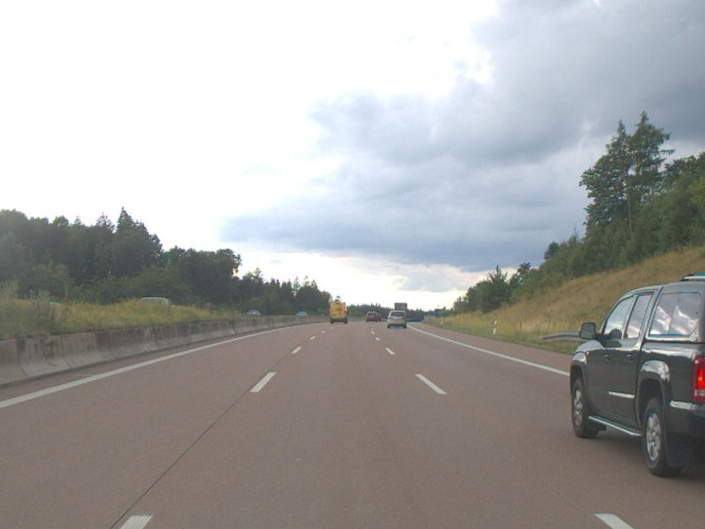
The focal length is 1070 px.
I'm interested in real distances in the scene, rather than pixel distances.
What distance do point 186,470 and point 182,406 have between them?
672 cm

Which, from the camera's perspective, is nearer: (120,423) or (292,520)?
(292,520)

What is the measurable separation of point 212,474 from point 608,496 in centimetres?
357

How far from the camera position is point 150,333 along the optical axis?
36013 millimetres

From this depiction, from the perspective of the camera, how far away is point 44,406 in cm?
1620

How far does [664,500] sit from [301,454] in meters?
3.94

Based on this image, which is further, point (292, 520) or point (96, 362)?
point (96, 362)

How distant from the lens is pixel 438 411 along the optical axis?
53.3 feet

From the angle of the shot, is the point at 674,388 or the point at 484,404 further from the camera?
the point at 484,404

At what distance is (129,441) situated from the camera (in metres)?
12.2

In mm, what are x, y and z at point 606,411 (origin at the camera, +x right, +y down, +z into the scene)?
(2872, 1583, 12131)

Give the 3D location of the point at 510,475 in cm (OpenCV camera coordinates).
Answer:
(147, 187, 997)

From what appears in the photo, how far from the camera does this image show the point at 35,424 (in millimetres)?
13867

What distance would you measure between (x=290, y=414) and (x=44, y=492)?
6.90 m

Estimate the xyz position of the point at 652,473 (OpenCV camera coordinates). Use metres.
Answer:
(2.87, 1.90, 10.23)

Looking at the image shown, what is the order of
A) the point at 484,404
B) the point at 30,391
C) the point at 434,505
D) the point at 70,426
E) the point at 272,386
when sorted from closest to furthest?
the point at 434,505 → the point at 70,426 → the point at 484,404 → the point at 30,391 → the point at 272,386

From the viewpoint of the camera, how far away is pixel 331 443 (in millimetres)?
12239

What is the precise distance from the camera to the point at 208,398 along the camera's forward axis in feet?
59.6

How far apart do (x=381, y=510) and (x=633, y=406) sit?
404cm

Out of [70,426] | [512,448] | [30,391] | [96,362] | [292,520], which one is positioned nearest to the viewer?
[292,520]

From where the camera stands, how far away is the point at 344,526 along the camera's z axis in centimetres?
768

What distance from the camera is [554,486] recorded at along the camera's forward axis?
935 cm

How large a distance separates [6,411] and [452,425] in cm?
644
